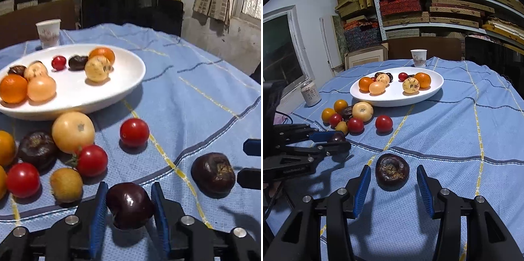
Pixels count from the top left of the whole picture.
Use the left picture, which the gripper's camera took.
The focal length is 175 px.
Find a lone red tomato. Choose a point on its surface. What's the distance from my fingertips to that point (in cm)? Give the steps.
Where the fingertips would meet: at (128, 190), depth: about 13.1 cm
Lone red tomato: at (133, 132), depth: about 16.9 cm
Ahead = object depth - fingertip depth = 16.9 - 13.1 = 3.8 cm
Right of the fingertips: about 0.5 cm
Down from the fingertips: about -4.7 cm
Straight-line distance = sqrt(ahead^2 + right^2 + down^2) = sqrt(3.8^2 + 0.5^2 + (-4.7)^2) = 6.1 cm
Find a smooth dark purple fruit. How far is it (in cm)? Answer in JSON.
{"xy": [129, 206], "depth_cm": 10.3}
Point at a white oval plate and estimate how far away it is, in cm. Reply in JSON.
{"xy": [74, 111], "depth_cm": 16.6}
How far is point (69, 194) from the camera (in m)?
0.13
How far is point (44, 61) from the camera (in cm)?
29.8
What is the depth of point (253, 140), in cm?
14.3
